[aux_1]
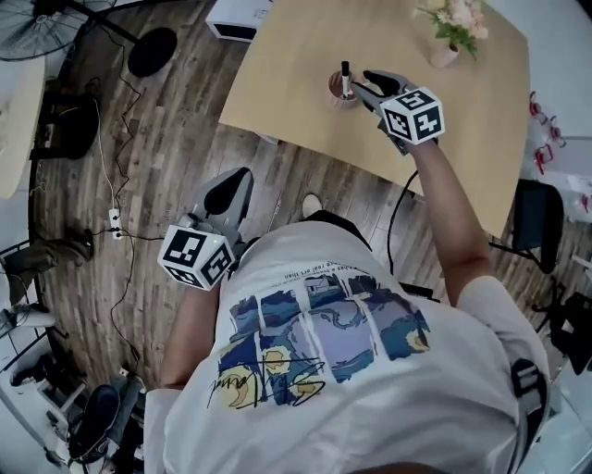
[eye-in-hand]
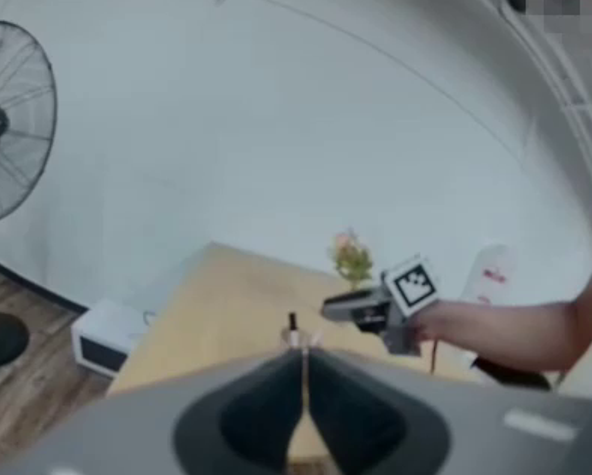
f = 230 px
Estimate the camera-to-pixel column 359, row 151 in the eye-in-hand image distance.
121.4 centimeters
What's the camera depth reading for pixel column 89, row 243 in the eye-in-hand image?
105.8 centimeters
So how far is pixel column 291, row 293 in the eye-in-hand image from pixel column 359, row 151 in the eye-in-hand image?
87.3 centimeters
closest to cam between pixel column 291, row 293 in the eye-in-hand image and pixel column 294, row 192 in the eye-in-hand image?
pixel column 291, row 293 in the eye-in-hand image
